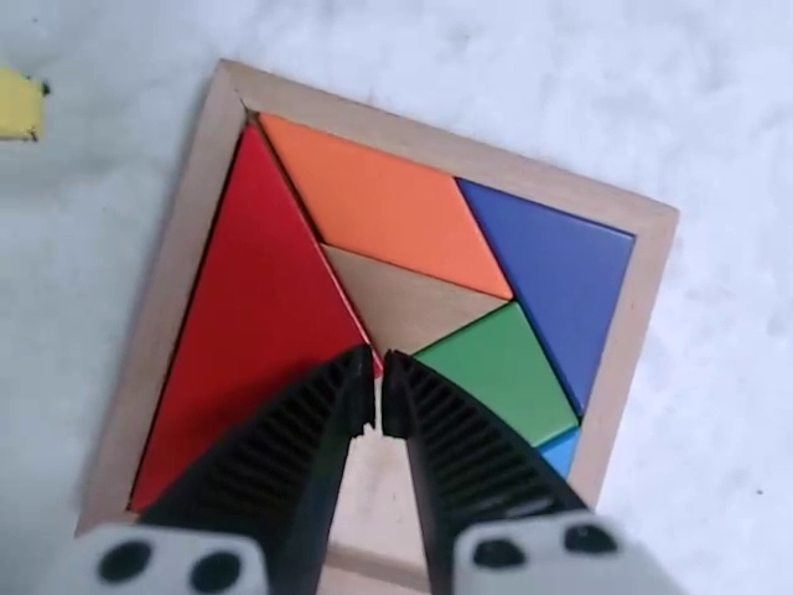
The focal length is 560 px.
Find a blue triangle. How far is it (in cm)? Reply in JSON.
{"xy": [563, 260], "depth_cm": 13.9}
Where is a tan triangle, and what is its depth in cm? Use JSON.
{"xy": [409, 309], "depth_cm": 13.7}
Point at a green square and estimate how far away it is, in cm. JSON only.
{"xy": [493, 356], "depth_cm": 13.8}
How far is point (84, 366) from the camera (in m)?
0.14
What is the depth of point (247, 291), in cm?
13.6
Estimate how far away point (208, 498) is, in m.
0.09
